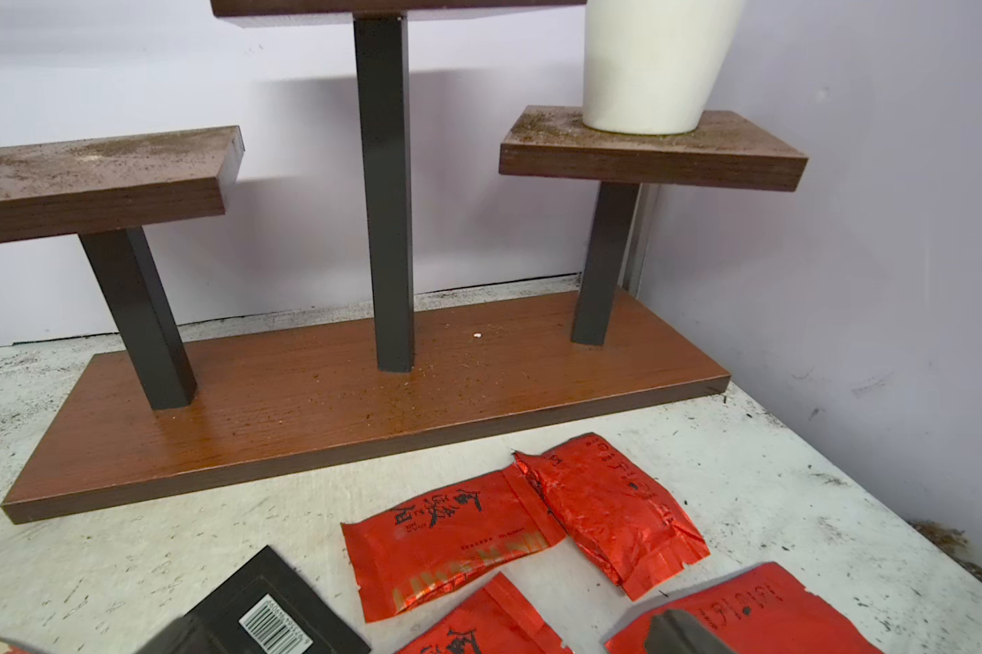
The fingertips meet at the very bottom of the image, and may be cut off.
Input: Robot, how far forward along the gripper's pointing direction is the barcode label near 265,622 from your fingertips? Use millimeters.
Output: 80
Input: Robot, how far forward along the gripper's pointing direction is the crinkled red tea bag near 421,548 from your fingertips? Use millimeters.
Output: 109
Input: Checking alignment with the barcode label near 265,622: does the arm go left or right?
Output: left
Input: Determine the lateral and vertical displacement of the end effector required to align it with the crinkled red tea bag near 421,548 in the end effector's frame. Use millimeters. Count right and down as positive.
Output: -3, 89
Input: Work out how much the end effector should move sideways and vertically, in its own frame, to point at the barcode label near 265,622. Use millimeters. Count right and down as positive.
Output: -75, 103
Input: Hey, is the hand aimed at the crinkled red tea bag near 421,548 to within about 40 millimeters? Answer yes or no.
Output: No.
